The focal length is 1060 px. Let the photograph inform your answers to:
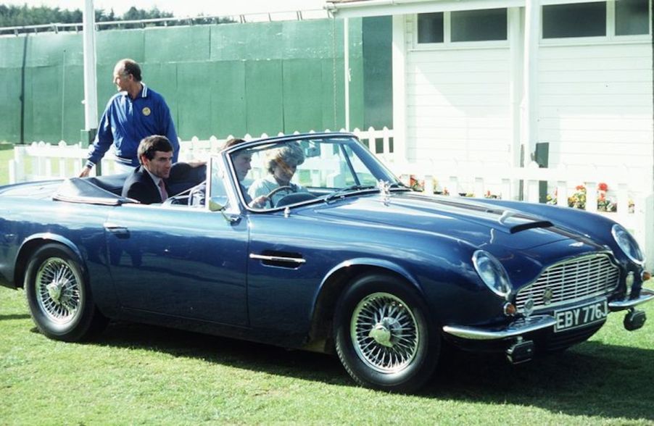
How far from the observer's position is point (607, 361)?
670 centimetres

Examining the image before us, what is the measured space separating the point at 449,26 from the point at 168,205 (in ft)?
30.3

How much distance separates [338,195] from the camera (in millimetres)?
6945

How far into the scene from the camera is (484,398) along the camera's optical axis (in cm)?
588

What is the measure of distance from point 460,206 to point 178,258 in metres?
1.81

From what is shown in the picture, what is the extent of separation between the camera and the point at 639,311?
252 inches

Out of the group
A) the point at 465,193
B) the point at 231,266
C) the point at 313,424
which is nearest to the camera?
the point at 313,424

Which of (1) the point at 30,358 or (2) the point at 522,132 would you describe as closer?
(1) the point at 30,358

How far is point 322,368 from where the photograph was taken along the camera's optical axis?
22.0 feet

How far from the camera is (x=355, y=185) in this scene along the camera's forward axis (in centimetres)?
720

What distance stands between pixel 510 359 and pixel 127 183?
327 centimetres

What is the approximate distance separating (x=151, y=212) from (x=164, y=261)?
1.36 ft

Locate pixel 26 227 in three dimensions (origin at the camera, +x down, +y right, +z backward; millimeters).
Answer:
(100, -2129, -7516)

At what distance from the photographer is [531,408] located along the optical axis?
18.4 feet

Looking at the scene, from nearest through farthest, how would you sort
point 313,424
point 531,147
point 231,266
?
point 313,424, point 231,266, point 531,147

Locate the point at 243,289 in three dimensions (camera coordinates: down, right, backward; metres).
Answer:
(0.46, -0.50, -6.41)

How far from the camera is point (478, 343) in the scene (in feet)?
18.5

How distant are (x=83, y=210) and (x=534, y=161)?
524 centimetres

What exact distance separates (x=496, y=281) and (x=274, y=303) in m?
1.42

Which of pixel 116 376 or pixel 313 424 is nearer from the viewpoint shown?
pixel 313 424

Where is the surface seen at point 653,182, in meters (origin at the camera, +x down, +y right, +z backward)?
(-0.28, 3.04, -9.87)

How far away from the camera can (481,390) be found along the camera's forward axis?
606 cm

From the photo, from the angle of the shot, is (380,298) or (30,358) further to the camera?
(30,358)
